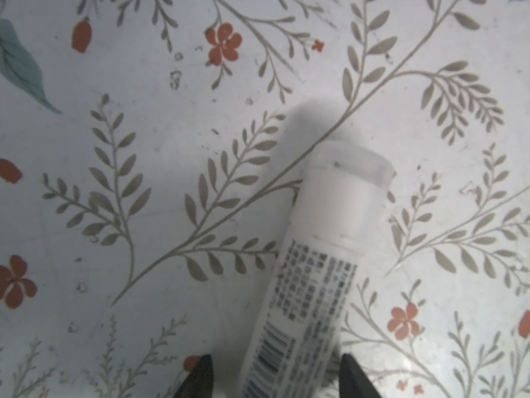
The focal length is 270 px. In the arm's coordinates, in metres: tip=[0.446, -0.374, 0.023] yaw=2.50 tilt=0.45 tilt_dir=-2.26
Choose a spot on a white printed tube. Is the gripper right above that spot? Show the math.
White printed tube: pixel (294, 355)
Going straight down, the gripper lands at: (272, 372)
Offset right in the image ≈ 0.006 m
Offset up in the image ≈ 0.014 m
Image right, in the arm's axes = (cos(yaw), sin(yaw)) = (cos(2.50), sin(2.50)) = (-0.801, 0.598)
Image up, in the arm's axes = (-sin(yaw), cos(yaw)) = (-0.598, -0.801)
Move = offset right × image right + offset up × image up = 0.006 × (-0.801, 0.598) + 0.014 × (-0.598, -0.801) = (-0.013, -0.008) m
New position = tip + move = (0.446, -0.374) + (-0.013, -0.008) = (0.433, -0.382) m
Length of the move = √((-0.013)² + (-0.008)²) = 0.015 m
Lined up (within 0.02 m)? 0.015 < 0.02, so yes
